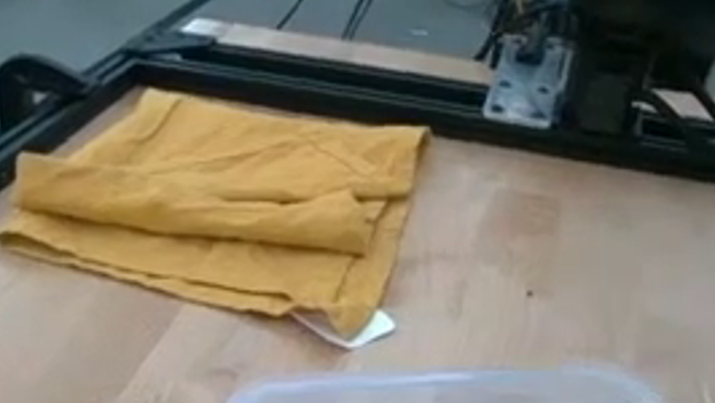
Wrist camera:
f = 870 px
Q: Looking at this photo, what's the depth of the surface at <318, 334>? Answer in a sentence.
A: The distance from the camera to the surface at <318, 334> comes out to 447 mm.
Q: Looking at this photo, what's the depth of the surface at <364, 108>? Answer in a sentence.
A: The distance from the camera to the surface at <364, 108> comes out to 690 mm.
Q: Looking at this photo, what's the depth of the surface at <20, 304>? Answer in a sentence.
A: The distance from the camera to the surface at <20, 304> comes out to 448 mm.
